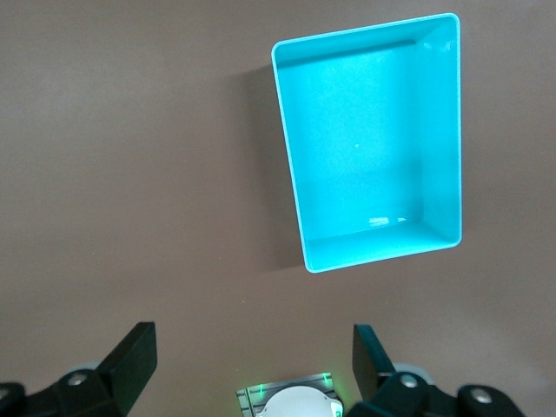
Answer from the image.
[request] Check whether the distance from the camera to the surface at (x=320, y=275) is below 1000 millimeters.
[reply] yes
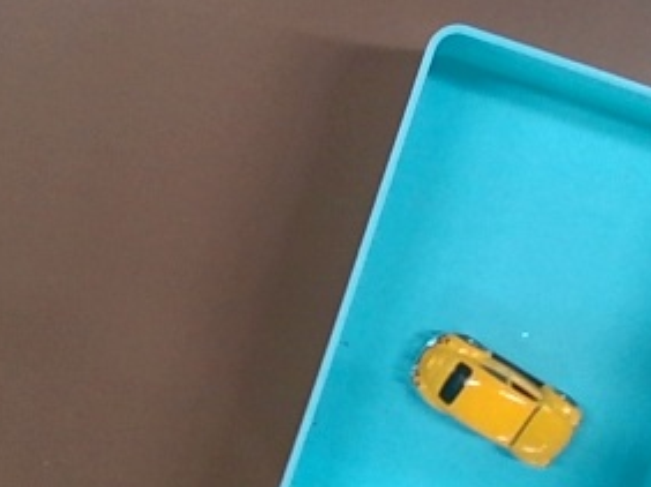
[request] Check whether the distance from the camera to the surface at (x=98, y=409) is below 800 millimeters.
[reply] yes
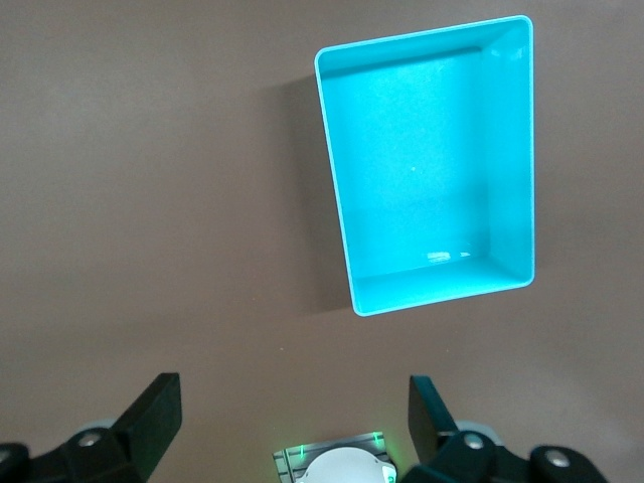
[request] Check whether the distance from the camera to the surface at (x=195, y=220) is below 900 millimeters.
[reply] yes
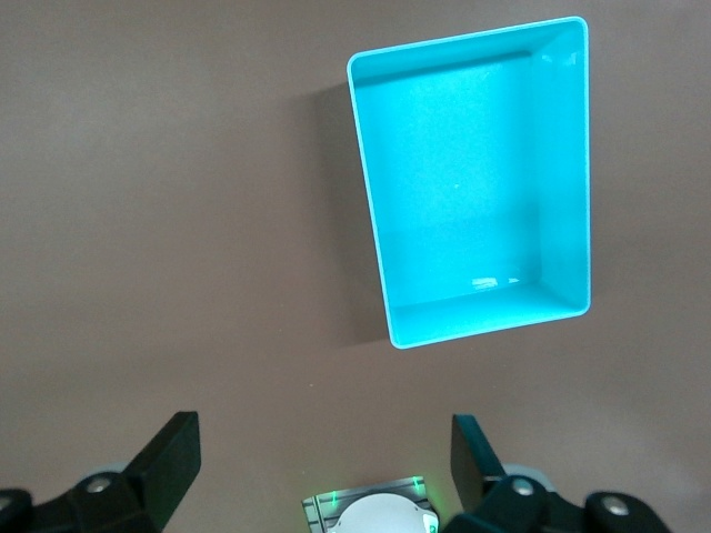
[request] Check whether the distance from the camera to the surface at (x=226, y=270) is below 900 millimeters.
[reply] yes
